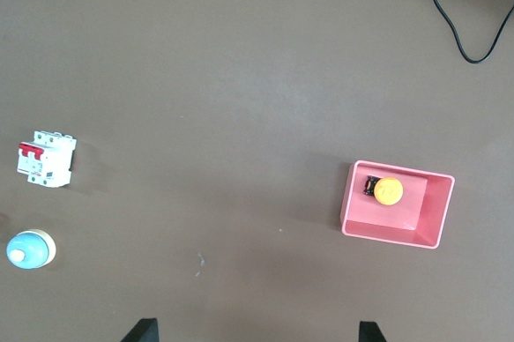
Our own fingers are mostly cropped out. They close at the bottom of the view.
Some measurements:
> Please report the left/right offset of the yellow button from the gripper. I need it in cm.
15.4 to the right
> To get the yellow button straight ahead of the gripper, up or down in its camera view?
up
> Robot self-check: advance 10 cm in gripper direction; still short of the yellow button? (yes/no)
Yes.
